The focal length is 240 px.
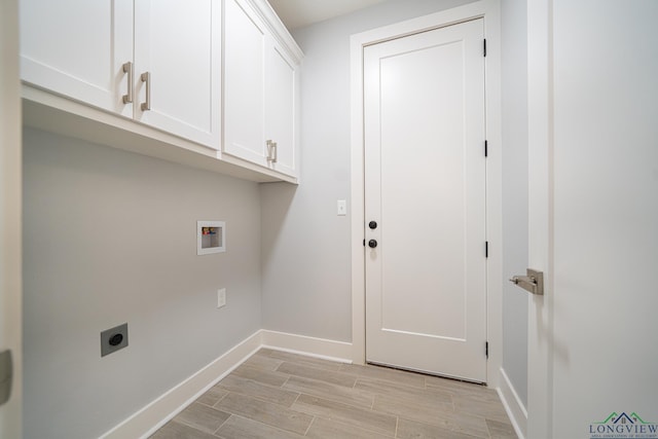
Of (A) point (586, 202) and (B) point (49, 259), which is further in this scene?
(B) point (49, 259)

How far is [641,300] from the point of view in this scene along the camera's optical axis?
417 millimetres

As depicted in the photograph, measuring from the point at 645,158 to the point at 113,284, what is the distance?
1672mm

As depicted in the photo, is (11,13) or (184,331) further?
(184,331)

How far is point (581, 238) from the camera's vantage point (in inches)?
20.7

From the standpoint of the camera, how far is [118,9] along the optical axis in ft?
2.54

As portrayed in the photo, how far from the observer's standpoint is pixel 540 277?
2.07ft

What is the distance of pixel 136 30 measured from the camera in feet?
2.71

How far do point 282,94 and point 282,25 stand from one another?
42 centimetres

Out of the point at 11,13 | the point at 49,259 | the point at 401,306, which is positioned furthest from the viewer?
the point at 401,306

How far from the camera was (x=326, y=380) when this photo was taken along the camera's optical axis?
153cm

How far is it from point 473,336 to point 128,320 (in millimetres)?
1918

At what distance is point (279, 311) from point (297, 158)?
4.10 ft

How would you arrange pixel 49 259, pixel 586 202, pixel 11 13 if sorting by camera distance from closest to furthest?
pixel 11 13 < pixel 586 202 < pixel 49 259

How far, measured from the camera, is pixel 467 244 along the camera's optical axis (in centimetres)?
153

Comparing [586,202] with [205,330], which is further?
[205,330]

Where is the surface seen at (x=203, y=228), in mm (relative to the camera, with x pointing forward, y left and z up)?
(1489, 792, -58)

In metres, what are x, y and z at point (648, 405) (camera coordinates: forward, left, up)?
(0.40, -0.54, -0.31)

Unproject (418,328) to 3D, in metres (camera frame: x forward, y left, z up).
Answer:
(1.63, -0.62, -0.75)

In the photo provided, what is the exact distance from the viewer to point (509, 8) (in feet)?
4.31

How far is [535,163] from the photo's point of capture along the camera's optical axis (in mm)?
676

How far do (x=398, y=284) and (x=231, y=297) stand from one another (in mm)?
1199

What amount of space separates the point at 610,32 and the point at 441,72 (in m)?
1.28
